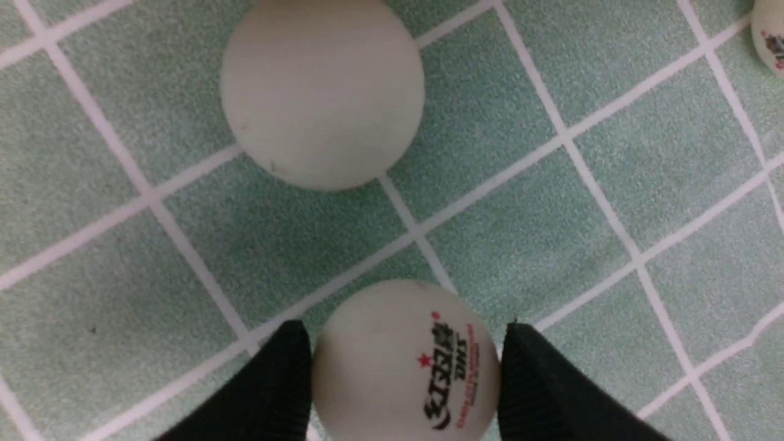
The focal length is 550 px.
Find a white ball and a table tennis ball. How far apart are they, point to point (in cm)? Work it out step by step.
White ball: at (322, 75), depth ~ 9.8 cm
Table tennis ball: at (407, 371), depth ~ 10.2 cm
Difference in the image plane ~ 5.5 cm
Depth difference = 10.2 - 9.8 = 0.4 cm
Distance = sqrt(difference in the image plane**2 + depth difference**2) = sqrt(5.5**2 + 0.4**2) = 5.5 cm
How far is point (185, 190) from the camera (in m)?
0.12
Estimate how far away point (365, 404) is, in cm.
10.0
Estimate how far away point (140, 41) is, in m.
0.12
